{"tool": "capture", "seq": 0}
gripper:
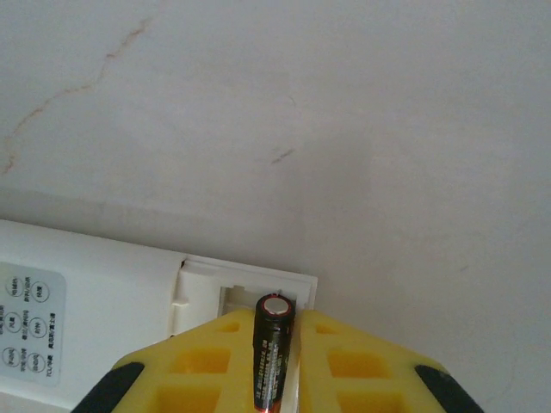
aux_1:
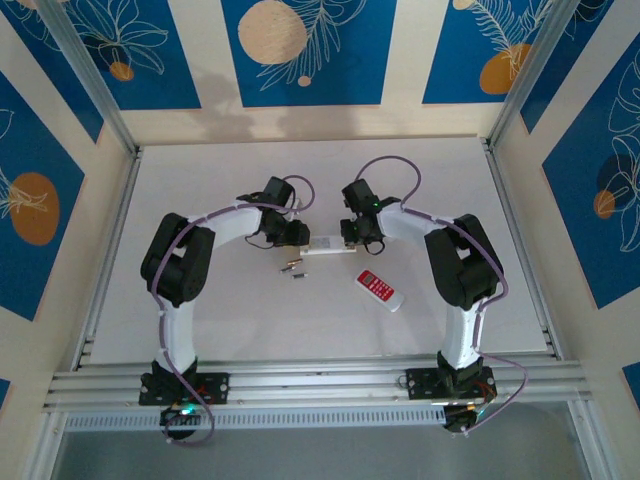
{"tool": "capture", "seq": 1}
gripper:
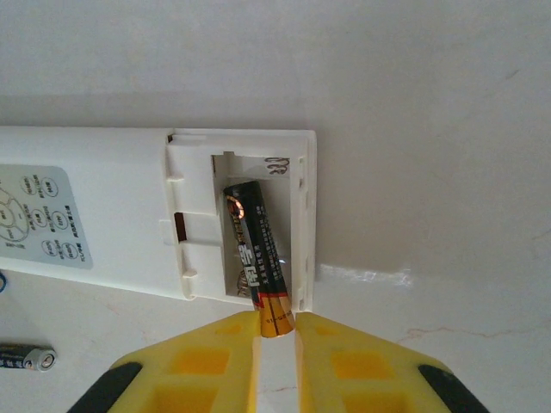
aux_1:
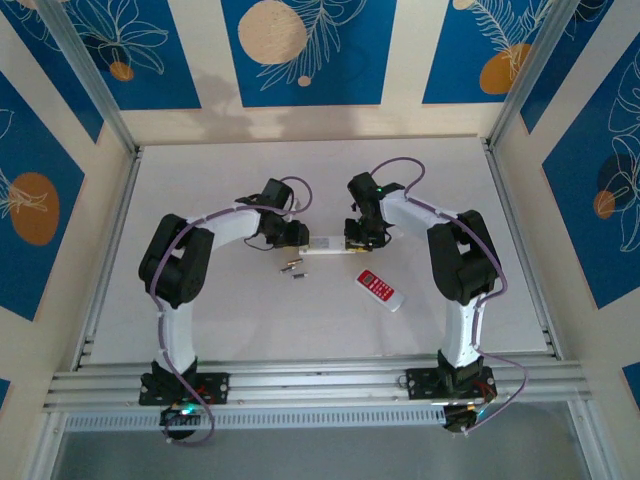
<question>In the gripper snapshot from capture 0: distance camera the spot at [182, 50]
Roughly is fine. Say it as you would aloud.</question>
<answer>Four inches</answer>
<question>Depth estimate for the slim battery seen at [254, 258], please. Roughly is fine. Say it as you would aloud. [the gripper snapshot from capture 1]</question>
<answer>Four inches</answer>
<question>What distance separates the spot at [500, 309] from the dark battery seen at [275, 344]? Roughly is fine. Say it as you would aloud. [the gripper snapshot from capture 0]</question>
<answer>Three inches</answer>
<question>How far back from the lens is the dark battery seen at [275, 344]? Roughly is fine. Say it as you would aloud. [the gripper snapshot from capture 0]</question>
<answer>Three inches</answer>
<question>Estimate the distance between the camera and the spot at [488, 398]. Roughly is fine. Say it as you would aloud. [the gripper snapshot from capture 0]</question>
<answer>Four inches</answer>
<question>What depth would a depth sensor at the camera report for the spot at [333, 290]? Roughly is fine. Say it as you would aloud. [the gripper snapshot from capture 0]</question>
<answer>Four inches</answer>
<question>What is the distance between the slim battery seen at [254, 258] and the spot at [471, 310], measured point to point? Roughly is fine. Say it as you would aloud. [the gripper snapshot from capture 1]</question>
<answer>Three inches</answer>
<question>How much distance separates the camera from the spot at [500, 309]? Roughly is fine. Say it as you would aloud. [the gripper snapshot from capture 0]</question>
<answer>Four inches</answer>
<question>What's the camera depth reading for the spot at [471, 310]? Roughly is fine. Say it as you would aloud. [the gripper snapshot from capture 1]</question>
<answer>Four inches</answer>
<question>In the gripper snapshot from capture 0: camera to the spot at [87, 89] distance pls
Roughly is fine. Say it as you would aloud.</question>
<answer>Four inches</answer>
